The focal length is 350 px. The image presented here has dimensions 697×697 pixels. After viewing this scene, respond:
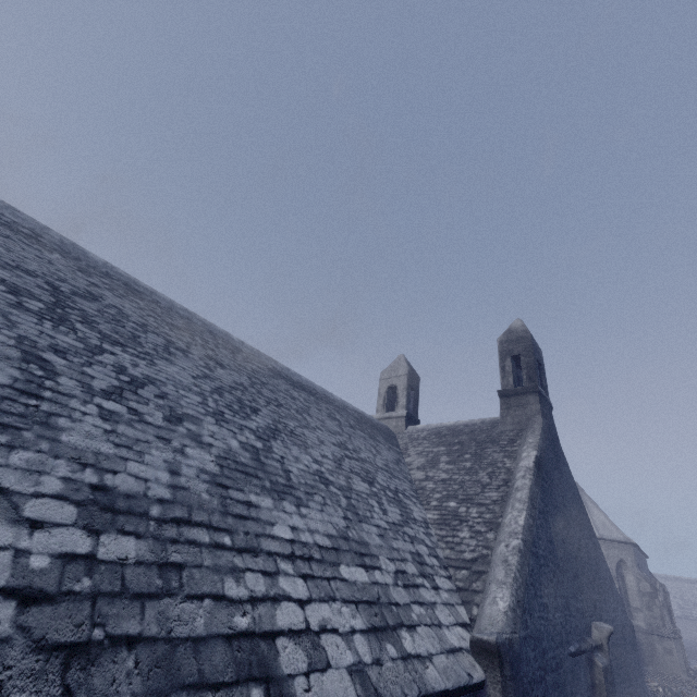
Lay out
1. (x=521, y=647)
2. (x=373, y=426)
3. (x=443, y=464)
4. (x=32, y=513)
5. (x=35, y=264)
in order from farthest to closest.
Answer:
(x=373, y=426) → (x=443, y=464) → (x=35, y=264) → (x=521, y=647) → (x=32, y=513)

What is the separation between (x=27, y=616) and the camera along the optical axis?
2000 mm

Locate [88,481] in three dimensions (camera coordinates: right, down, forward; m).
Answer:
(-2.23, 1.15, 3.00)

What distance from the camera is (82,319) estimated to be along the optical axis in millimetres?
5363

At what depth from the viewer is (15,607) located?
2000 millimetres

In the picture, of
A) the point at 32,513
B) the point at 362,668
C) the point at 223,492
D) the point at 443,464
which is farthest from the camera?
the point at 443,464

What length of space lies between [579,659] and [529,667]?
4795 millimetres

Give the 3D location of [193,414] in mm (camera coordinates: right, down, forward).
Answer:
(-2267, 962, 5090)

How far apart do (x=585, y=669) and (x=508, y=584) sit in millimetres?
5852

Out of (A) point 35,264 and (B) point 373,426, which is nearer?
(A) point 35,264

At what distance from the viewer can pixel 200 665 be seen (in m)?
2.39

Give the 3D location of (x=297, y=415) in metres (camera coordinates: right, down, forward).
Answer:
(-1.21, 1.60, 8.32)

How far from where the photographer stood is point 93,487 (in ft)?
9.78

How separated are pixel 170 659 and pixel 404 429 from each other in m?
13.5

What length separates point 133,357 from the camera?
536 centimetres

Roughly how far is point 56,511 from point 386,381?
15.3 m

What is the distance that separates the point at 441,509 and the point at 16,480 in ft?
27.3

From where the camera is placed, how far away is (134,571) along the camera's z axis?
2.63 m

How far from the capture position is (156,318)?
777cm

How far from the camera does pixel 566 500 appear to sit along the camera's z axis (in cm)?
1102

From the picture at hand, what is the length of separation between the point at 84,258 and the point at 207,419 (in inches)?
220

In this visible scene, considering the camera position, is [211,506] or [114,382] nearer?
[211,506]
